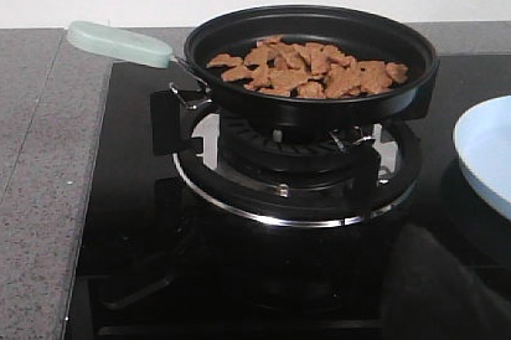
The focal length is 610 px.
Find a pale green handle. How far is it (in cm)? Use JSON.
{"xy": [111, 41], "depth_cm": 35.7}
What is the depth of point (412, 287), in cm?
9.8
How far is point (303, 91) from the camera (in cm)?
39.3
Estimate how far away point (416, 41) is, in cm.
42.2
